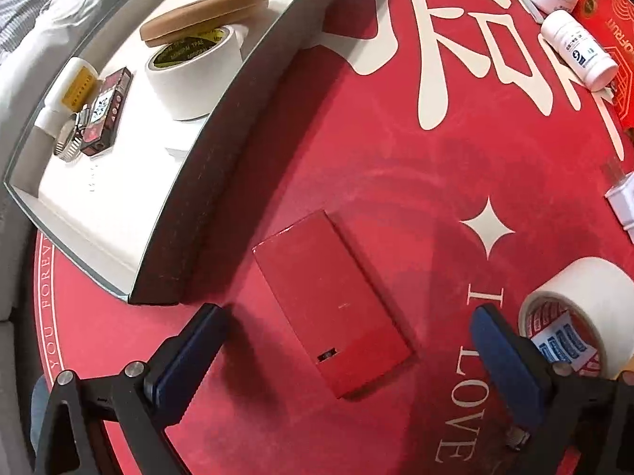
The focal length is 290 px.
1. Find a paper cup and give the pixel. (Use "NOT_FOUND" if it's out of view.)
NOT_FOUND
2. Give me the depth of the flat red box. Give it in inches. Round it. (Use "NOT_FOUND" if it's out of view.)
4 inches
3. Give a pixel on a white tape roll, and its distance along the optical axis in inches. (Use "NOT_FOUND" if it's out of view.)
(586, 302), 3 inches
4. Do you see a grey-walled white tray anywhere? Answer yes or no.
Yes
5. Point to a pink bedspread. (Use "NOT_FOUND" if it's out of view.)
NOT_FOUND
